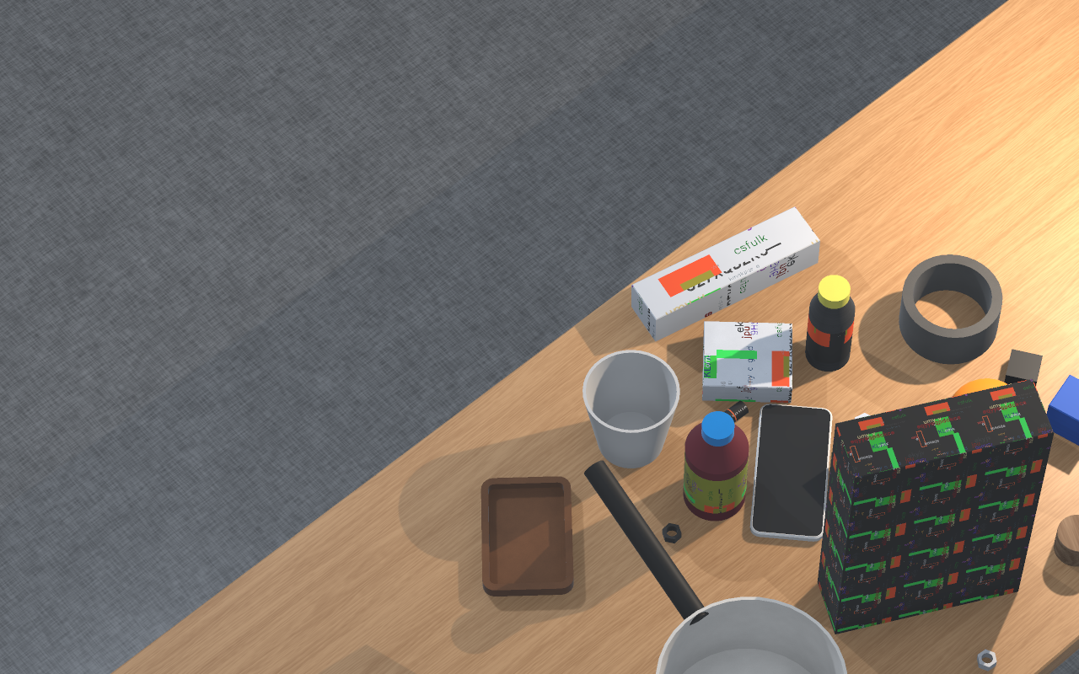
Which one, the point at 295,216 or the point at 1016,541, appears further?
the point at 295,216

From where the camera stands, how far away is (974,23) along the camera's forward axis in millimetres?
4524

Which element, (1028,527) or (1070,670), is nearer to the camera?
(1028,527)

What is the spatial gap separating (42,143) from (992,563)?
1909 mm

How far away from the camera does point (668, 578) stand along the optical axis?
9.556 ft

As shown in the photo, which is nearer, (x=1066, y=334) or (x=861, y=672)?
(x=861, y=672)

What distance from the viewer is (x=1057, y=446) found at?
3.096 meters

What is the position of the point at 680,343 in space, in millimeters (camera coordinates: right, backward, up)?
(138, -3166, -6)

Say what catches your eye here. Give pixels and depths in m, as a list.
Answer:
- cup [630,406]: 3.115 m
- phone [791,473]: 3.076 m

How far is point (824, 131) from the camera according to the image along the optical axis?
4.428m

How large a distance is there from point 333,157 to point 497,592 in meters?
1.507

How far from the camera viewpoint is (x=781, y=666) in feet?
9.747

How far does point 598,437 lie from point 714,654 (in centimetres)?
23.8

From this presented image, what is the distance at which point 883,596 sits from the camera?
2.950m

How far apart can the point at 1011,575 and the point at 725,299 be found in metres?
0.408

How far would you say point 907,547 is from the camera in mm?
2880

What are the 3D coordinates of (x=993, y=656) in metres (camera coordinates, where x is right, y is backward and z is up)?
(0.415, -2.968, -0.293)

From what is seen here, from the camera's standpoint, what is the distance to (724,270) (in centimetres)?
316.2
